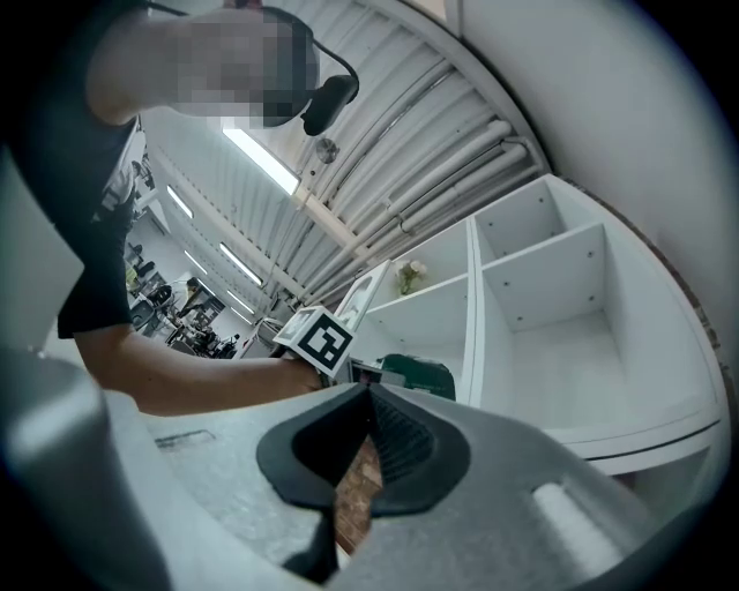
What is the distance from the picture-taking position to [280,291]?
4094 mm

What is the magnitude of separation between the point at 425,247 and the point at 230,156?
3156 millimetres

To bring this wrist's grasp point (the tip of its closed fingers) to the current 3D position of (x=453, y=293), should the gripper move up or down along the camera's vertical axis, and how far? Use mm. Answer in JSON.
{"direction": "up", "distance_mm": 53}

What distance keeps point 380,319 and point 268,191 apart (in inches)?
102.53

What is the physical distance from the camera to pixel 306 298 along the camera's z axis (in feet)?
10.244

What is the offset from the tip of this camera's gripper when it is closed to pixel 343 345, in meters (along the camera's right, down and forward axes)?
(-0.026, 0.012, 0.103)

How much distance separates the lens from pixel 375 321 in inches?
25.98

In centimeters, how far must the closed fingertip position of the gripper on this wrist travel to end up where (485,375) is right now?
20.7

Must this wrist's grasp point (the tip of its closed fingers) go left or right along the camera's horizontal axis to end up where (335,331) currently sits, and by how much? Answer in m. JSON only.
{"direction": "left", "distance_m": 0.036}

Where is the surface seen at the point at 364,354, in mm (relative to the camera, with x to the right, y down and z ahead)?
(-21, 218, 600)

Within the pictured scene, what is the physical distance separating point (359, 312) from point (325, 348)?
46.1 centimetres

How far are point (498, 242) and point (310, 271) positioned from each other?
3092 mm

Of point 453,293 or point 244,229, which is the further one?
point 244,229

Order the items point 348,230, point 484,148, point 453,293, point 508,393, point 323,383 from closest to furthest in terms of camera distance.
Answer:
point 323,383, point 508,393, point 453,293, point 484,148, point 348,230

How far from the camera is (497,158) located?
749 mm

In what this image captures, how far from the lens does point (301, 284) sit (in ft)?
12.100

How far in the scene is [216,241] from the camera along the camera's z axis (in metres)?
3.539

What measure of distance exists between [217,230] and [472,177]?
4528 millimetres

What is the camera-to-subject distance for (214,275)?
16.696ft

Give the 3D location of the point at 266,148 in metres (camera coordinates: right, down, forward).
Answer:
(-0.985, -1.378, 1.217)

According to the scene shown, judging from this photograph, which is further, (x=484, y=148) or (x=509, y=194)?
(x=484, y=148)

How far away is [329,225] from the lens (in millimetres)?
1951

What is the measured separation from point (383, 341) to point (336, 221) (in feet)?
5.853

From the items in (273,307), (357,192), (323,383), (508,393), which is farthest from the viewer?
(273,307)

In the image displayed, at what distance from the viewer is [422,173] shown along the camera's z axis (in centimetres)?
135.2

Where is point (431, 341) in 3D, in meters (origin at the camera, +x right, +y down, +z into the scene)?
(0.223, 0.173, 0.606)
